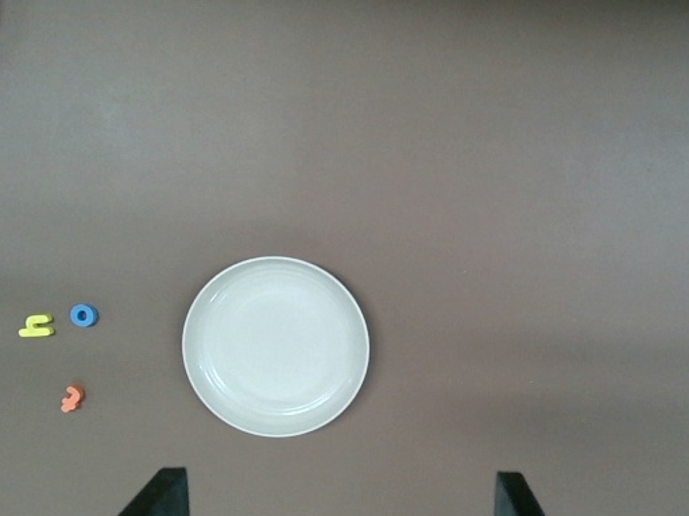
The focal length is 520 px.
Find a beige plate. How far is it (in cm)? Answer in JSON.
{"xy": [277, 346], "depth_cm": 57.4}
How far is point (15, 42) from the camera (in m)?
0.528
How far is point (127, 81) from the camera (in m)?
0.535
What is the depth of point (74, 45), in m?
0.529
